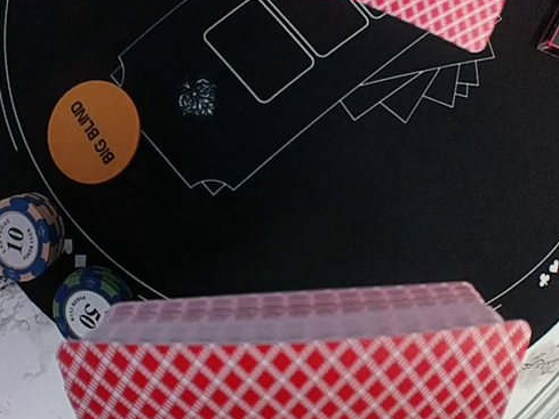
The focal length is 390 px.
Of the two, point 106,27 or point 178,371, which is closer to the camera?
point 178,371

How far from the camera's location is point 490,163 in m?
0.185

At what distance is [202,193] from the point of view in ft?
0.580

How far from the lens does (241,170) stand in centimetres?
17.7

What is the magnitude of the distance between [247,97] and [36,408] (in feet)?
0.733

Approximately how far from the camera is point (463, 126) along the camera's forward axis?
181 millimetres

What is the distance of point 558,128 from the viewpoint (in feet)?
0.609

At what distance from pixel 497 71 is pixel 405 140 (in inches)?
2.82

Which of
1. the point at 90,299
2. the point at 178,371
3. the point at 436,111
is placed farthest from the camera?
the point at 436,111

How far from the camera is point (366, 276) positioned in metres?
0.188

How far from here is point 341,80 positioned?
0.175m

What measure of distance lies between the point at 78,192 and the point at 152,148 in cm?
4.4

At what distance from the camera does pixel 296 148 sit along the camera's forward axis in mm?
177

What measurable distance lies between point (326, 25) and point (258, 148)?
6.9 centimetres

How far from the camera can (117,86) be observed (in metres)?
0.164

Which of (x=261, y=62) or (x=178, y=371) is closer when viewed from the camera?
(x=178, y=371)

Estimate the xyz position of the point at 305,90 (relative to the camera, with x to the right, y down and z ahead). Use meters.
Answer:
(0.012, -0.055, 0.174)

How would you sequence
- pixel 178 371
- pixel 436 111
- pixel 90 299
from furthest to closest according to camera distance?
pixel 436 111 → pixel 90 299 → pixel 178 371

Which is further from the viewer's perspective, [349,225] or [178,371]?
[349,225]

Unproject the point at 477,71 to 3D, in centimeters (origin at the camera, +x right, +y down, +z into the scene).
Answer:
(10.4, -7.5, 17.8)

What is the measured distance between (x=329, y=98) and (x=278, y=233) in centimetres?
6.8

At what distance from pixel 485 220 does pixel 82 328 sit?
0.697ft

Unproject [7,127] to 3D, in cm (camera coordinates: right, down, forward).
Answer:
(-14.2, -4.5, 16.4)
